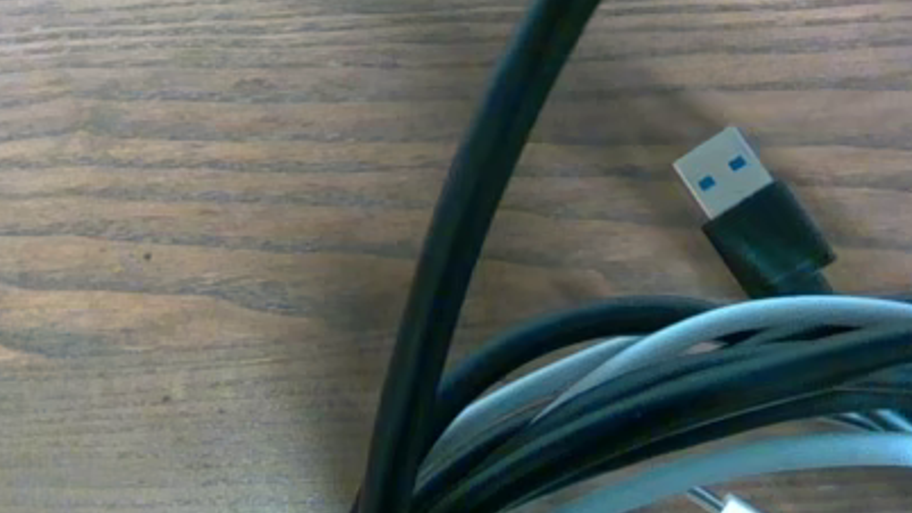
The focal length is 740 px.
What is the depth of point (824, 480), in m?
0.191
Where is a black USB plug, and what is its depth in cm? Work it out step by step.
Pixel: (761, 230)
Edges: (718, 249), (793, 197)
Size in the image = √((793 − 718)² + (249 − 197)²) = 91 px
Real size ≈ 2.3 cm
Depth = focal length × real size / size in the image = 740 × 2.3 / 91 = 18.7 cm
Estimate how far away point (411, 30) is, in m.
0.221
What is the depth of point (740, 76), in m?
0.211
